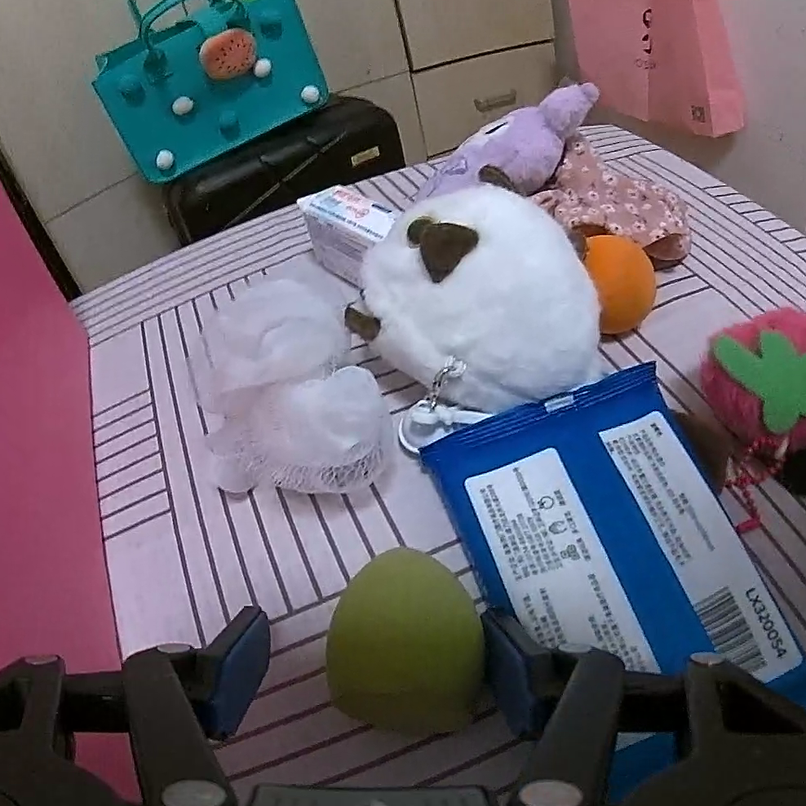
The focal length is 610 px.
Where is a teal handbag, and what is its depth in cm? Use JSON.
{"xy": [191, 90], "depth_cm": 67.5}
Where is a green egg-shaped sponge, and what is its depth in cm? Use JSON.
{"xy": [404, 646], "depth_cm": 13.5}
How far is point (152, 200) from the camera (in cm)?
91.9
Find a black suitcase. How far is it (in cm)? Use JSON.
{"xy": [345, 142], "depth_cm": 78.0}
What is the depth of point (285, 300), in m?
0.19
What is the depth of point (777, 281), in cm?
23.8
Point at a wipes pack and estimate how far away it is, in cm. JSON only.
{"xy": [590, 521], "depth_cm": 16.5}
